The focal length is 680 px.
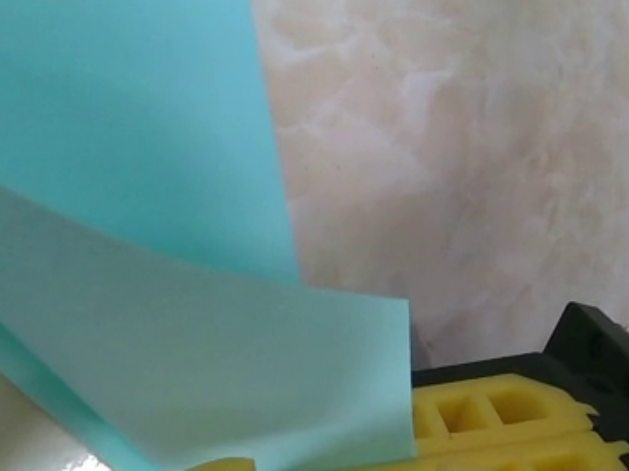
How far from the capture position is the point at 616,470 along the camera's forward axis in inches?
4.24

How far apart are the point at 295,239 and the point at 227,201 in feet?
0.066

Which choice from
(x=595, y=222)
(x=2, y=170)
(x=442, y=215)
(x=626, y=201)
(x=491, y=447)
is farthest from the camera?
(x=626, y=201)

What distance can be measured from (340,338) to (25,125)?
0.056 metres

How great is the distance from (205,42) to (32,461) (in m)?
0.070

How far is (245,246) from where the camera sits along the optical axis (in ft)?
0.405

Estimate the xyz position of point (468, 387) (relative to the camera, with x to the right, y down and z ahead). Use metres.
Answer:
(0.030, 0.029, 0.131)

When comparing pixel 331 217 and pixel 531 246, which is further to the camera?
pixel 531 246

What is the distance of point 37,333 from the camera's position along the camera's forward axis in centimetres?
9.6

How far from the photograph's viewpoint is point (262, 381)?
108 mm

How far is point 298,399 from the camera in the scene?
110mm

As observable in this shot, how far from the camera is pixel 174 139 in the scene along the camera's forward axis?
11.0 cm

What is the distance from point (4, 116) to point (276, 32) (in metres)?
0.053

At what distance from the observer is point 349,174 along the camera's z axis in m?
0.144

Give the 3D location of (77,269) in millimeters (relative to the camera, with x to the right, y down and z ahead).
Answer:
(-33, 5, 96)

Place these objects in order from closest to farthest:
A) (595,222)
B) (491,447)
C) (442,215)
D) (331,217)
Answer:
(491,447) < (331,217) < (442,215) < (595,222)

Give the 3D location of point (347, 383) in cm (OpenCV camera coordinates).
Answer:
(0.5, 2.4, 11.1)

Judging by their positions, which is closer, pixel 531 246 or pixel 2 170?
pixel 2 170

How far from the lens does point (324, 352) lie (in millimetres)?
110

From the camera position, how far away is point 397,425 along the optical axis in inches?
4.45

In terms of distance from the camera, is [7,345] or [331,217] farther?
[331,217]

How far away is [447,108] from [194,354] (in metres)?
0.096

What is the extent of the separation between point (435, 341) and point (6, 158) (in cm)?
11.7
